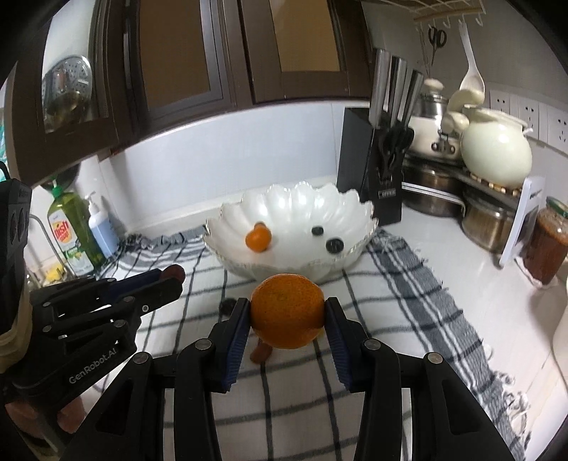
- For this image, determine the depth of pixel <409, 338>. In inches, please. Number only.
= 8.1
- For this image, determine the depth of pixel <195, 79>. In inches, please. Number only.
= 17.5
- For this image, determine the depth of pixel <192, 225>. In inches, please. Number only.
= 19.6
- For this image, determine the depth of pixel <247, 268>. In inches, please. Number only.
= 10.1
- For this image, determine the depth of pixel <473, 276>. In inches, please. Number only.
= 10.2
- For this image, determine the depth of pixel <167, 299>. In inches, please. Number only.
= 5.3
